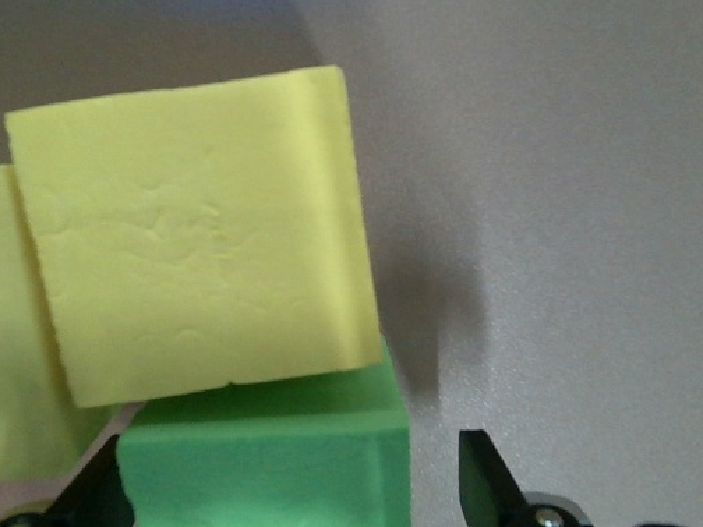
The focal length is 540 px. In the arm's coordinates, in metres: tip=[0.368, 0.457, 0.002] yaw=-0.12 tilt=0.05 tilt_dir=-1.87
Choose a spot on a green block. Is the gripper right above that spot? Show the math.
Green block: pixel (275, 477)
Where the gripper would land: (300, 438)
Offset right in the image ≈ -0.002 m
Offset up in the image ≈ 0.021 m, ignoring height (the point only appears below the landing spot because of the viewpoint)
Image right, in the arm's axes = (cos(yaw), sin(yaw)) = (cos(-0.12), sin(-0.12)) = (0.993, -0.120)
Image up, in the arm's axes = (-sin(yaw), cos(yaw)) = (0.120, 0.993)
Move = offset right × image right + offset up × image up = -0.002 × (0.993, -0.120) + 0.021 × (0.120, 0.993) = (0.001, 0.021) m
New position = tip + move = (0.368, 0.457) + (0.001, 0.021) = (0.369, 0.478) m
Distance to move = √(0.001² + 0.021²) = 0.021 m
Lined up (within 0.02 m)? 0.021 ≥ 0.02, so no
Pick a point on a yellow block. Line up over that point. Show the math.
Yellow block: pixel (195, 212)
Where the gripper would land: (300, 438)
Offset right in the image ≈ -0.014 m
Offset up in the image ≈ 0.075 m
Image right, in the arm's axes = (cos(yaw), sin(yaw)) = (cos(-0.12), sin(-0.12)) = (0.993, -0.120)
Image up, in the arm's axes = (-sin(yaw), cos(yaw)) = (0.120, 0.993)
Move = offset right × image right + offset up × image up = -0.014 × (0.993, -0.120) + 0.075 × (0.120, 0.993) = (-0.005, 0.076) m
New position = tip + move = (0.368, 0.457) + (-0.005, 0.076) = (0.363, 0.533) m
Distance to move = √((-0.005)² + 0.076²) = 0.076 m
Lined up already (within 0.02 m)? 0.076 ≥ 0.02, so no
